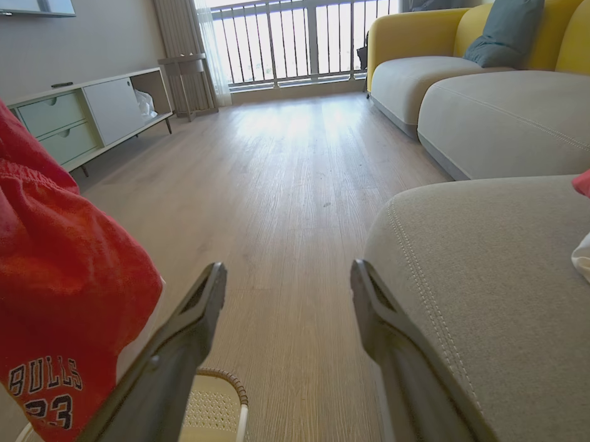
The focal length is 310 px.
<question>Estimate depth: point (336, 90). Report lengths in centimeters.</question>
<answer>328.2 cm</answer>
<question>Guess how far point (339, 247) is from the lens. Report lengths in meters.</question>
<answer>0.952 m</answer>
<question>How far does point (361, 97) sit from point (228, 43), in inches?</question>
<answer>62.5 in</answer>
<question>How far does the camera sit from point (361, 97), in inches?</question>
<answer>113.3 in</answer>
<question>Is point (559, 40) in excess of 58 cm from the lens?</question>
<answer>yes</answer>
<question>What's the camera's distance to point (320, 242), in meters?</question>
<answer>0.984 m</answer>
